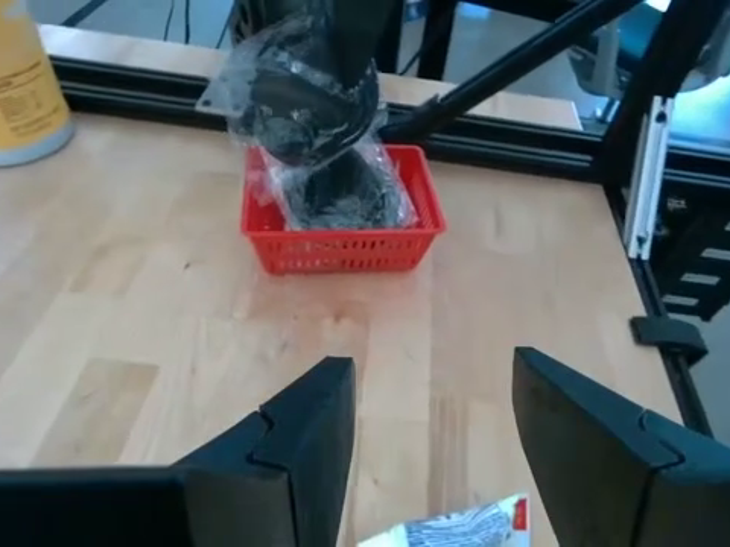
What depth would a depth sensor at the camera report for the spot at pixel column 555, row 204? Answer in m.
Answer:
Roughly 0.499m.
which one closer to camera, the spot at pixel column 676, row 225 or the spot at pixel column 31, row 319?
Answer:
The spot at pixel column 31, row 319.
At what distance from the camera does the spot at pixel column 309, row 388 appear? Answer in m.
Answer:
I'd estimate 0.085m.
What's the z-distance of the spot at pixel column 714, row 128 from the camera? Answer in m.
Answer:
Its depth is about 2.654m.
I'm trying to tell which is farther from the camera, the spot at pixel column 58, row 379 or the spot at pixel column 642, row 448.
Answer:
The spot at pixel column 58, row 379 is more distant.
